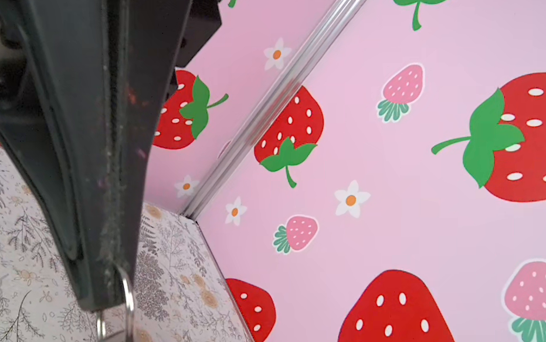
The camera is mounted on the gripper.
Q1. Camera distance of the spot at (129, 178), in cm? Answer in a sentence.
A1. The spot at (129, 178) sits 9.0 centimetres from the camera.

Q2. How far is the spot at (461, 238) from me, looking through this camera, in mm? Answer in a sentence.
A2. The spot at (461, 238) sits 616 millimetres from the camera.

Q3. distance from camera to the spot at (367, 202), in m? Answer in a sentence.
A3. The distance from the camera to the spot at (367, 202) is 0.716 metres.

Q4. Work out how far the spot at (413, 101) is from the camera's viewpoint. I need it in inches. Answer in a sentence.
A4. The spot at (413, 101) lies at roughly 28.8 inches from the camera.

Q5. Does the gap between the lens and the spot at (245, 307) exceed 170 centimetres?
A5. no

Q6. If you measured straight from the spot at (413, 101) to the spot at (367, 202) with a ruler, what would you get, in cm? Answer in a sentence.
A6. A straight line from the spot at (413, 101) to the spot at (367, 202) would be 17.3 centimetres long.

